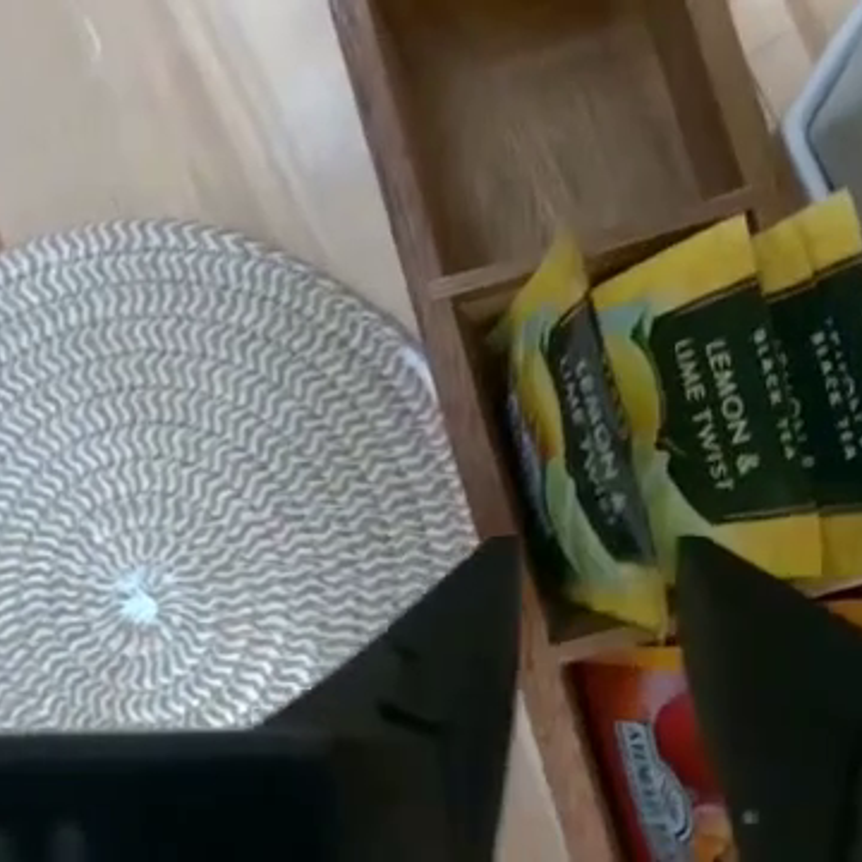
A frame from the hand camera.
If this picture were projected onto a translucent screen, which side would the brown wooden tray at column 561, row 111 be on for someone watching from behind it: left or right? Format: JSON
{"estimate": "left"}
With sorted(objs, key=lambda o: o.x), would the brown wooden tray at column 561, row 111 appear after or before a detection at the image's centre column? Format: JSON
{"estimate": "after"}
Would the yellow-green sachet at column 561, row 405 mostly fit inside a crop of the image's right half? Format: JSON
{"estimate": "yes"}
